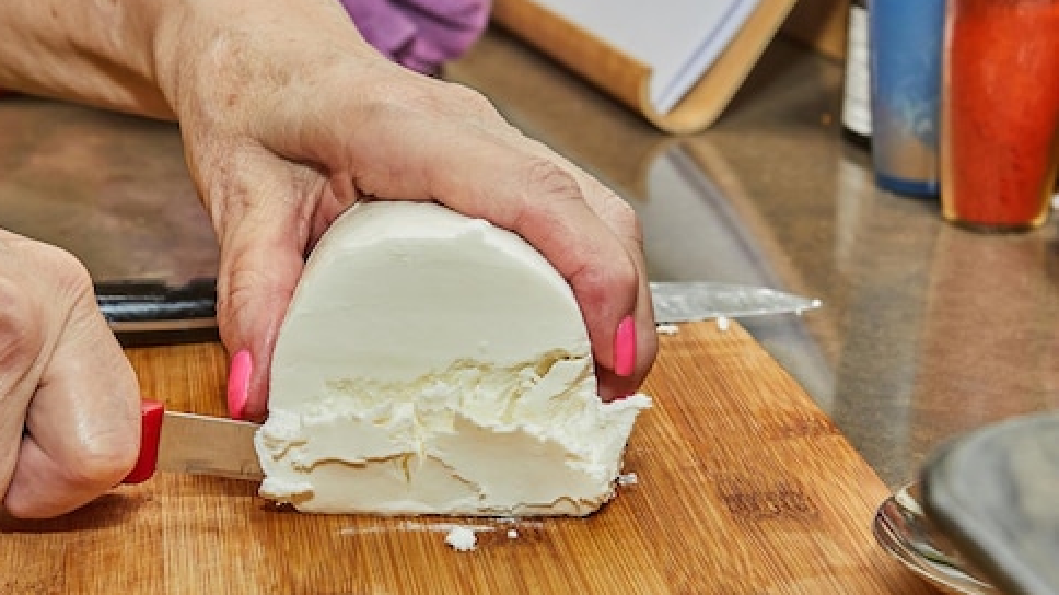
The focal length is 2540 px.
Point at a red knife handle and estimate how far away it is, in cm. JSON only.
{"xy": [147, 442], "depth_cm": 65.2}
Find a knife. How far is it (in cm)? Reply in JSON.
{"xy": [200, 305], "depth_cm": 75.9}
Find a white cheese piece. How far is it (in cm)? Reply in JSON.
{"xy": [436, 377], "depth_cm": 66.3}
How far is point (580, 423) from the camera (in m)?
0.667
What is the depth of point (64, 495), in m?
0.643
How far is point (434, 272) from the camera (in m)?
0.647
